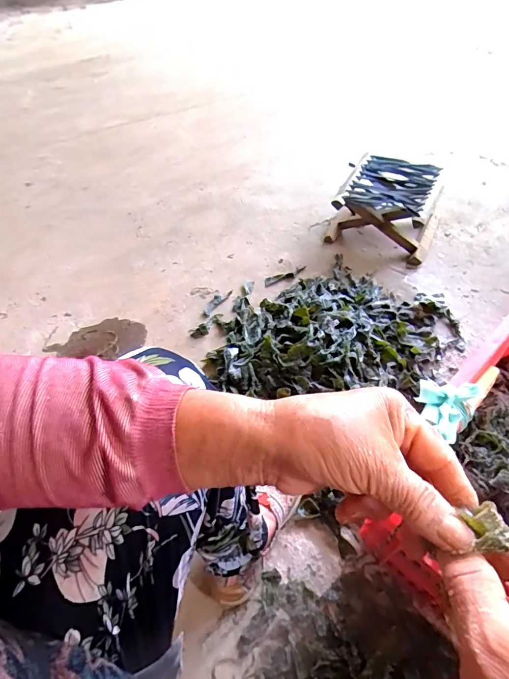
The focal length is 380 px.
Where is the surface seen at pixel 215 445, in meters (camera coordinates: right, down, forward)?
(-0.020, 0.055, 0.200)

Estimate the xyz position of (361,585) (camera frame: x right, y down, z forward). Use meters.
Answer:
(0.154, 0.353, 0.546)

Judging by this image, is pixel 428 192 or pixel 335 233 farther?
pixel 335 233

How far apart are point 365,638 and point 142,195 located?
1.309 m

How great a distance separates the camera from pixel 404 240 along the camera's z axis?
100.3 cm

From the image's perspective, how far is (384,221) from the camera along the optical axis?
987 mm

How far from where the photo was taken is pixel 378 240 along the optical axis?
3.406ft

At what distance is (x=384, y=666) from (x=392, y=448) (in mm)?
450

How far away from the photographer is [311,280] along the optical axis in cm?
93.1

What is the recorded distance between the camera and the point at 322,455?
185 mm

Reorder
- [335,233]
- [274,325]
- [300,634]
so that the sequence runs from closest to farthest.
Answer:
[300,634], [274,325], [335,233]

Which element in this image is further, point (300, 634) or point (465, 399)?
point (300, 634)

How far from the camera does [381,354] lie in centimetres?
73.7

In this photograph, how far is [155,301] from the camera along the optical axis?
945mm

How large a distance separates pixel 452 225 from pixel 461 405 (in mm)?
837

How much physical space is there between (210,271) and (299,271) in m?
0.235

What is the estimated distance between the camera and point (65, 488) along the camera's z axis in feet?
0.698

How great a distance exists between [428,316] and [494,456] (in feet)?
1.432

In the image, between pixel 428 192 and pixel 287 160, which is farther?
pixel 287 160

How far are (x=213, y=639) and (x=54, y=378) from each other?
0.495 m

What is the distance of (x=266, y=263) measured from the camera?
1007 millimetres

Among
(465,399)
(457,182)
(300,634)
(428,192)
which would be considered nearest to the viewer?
(465,399)

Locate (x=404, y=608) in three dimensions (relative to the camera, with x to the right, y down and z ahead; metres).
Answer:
(0.204, 0.366, 0.517)
